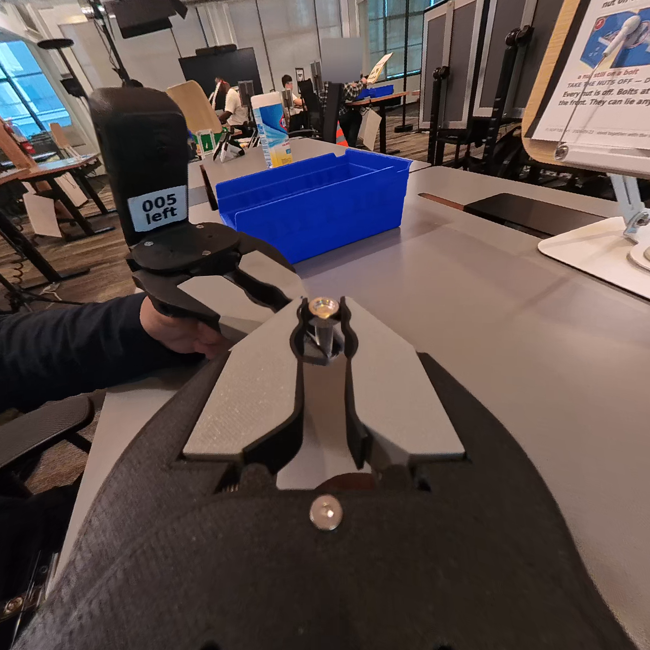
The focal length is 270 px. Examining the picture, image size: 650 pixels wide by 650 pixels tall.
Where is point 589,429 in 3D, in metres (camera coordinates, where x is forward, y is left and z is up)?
(0.192, -0.186, -0.073)

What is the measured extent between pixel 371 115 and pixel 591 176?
2873 millimetres

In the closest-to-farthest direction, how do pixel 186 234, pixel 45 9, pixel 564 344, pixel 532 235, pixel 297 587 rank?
pixel 297 587
pixel 186 234
pixel 564 344
pixel 532 235
pixel 45 9

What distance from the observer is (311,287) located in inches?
15.03

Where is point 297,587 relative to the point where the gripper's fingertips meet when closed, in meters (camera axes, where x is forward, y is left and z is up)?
(-0.111, 0.004, -0.054)

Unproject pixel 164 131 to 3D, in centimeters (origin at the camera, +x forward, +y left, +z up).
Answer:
(15.6, 9.2, 11.1)

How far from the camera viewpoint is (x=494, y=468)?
0.06 metres

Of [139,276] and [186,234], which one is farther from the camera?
[186,234]

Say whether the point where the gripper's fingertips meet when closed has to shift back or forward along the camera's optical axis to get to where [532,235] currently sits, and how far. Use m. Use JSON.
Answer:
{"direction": "forward", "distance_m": 0.242}

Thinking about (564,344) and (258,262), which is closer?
(258,262)

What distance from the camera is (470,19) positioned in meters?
0.75

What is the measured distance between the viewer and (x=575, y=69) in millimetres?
263

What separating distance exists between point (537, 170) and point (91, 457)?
10.648ft

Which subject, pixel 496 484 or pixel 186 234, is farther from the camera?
pixel 186 234

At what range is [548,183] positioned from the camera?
2.40 meters

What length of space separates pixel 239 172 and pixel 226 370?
1.21m

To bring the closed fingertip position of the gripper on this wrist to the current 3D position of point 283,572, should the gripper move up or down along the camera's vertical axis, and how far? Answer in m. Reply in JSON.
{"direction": "down", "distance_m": 0.053}

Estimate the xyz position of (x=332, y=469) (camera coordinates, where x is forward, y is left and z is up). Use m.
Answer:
(0.198, -0.006, -0.105)

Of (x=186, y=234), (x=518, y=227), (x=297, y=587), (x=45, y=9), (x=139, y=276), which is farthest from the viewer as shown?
(x=45, y=9)

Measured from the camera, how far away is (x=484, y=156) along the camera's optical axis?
76.1 cm

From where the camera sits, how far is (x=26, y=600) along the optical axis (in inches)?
8.54

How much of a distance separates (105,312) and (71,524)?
18.0 centimetres

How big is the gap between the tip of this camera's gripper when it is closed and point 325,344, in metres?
0.03

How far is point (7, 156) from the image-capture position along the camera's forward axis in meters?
3.41

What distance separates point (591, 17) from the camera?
9.69 inches

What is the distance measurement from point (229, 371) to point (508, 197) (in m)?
0.62

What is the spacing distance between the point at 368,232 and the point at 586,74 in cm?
27.9
